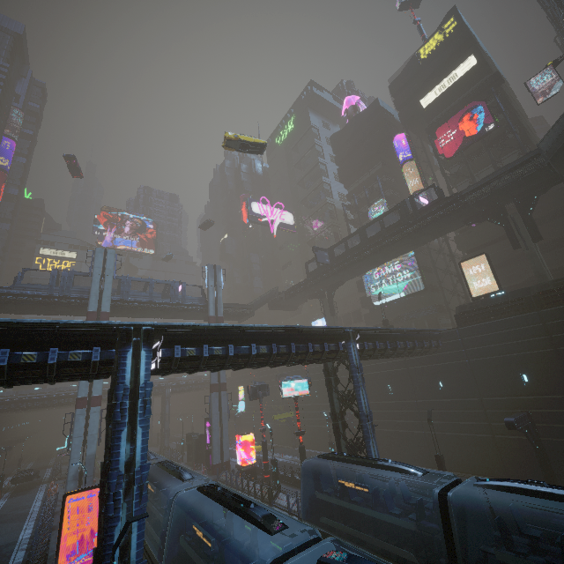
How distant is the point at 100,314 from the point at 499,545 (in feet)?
121

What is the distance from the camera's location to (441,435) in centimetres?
2619

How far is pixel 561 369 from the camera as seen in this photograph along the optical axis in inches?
799

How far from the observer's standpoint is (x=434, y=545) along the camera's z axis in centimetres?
1200

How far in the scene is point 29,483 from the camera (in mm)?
40938

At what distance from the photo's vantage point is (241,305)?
146 ft

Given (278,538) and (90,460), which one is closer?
(278,538)

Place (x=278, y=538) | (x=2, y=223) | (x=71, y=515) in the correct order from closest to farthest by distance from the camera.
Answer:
1. (x=278, y=538)
2. (x=71, y=515)
3. (x=2, y=223)

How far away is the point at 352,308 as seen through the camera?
5572cm

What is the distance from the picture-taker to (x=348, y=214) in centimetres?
6888

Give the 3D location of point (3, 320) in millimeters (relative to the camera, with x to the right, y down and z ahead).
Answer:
(-9450, 1299, 9555)

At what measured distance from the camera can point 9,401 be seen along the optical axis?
4400 cm

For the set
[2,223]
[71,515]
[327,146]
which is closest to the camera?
[71,515]

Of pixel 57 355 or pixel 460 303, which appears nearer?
pixel 57 355

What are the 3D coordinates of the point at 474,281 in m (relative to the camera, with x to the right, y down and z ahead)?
(23.77, -0.05, 34.81)

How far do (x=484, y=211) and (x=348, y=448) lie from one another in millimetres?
26140

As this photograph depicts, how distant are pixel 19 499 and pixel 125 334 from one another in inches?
1581

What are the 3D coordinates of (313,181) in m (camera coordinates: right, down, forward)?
(7.93, -25.34, 71.44)

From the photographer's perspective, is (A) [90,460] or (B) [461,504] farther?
(A) [90,460]

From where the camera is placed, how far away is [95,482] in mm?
35719

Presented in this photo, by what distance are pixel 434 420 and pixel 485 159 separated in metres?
32.6

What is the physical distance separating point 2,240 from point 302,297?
288 ft

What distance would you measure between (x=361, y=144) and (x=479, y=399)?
47.1 m
